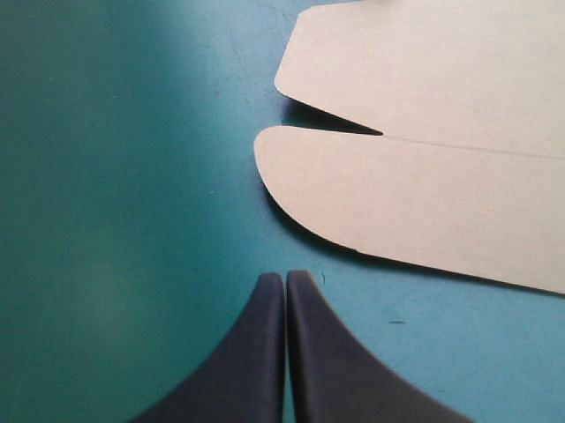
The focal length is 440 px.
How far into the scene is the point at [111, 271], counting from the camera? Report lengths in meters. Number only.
0.296
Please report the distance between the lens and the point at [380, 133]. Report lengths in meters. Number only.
0.353
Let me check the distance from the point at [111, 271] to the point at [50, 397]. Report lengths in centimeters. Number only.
7.9
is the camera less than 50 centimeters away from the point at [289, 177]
yes
